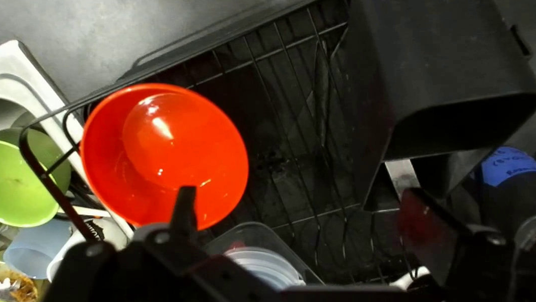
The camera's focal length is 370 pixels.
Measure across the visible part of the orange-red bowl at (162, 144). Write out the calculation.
Physical span ≈ 13.9 cm
Opposite edges: (80, 151), (247, 160)
Span in pixels = √((247 − 80)² + (160 − 151)²) = 167 px
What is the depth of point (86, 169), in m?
0.313
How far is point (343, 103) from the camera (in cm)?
34.1
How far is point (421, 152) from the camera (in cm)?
21.1
